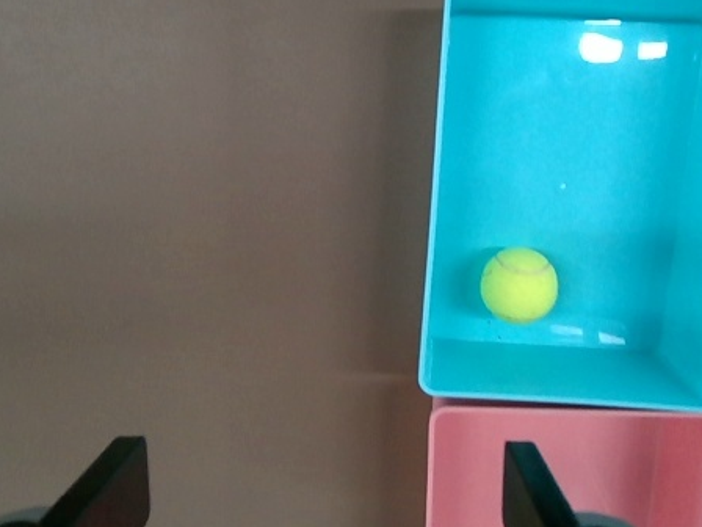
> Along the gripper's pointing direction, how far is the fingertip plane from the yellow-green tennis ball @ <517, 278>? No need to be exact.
13 inches.
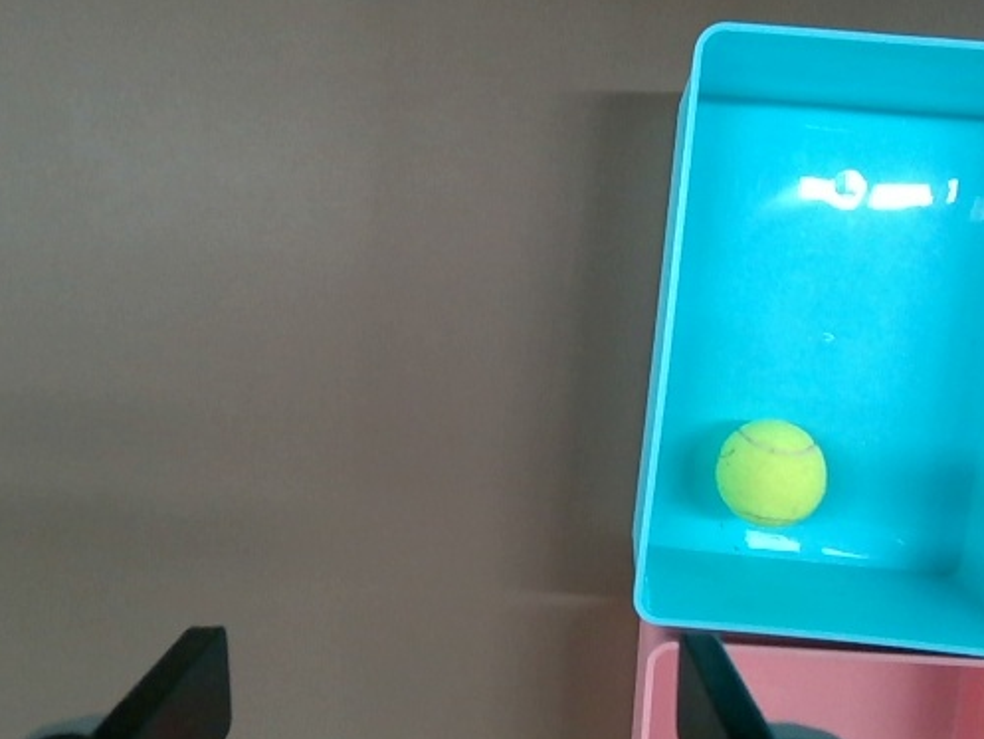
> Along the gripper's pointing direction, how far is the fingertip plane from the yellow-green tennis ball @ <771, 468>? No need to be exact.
11 inches.
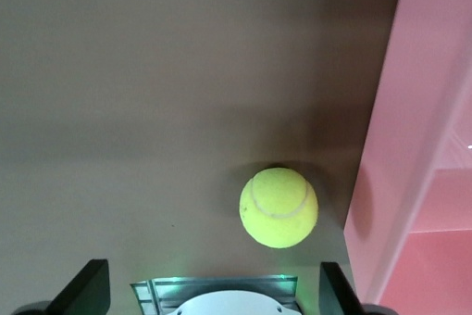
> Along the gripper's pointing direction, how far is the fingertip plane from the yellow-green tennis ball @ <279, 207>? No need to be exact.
4 inches.
